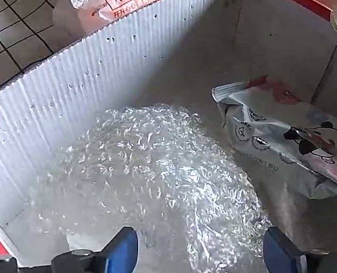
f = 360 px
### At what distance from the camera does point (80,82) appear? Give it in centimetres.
22.0cm

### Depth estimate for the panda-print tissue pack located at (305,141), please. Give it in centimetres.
22.5cm

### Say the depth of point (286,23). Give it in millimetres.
270mm

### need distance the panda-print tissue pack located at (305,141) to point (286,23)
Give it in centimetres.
10.6cm

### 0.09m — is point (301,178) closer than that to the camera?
No

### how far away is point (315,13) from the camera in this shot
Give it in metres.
0.245m

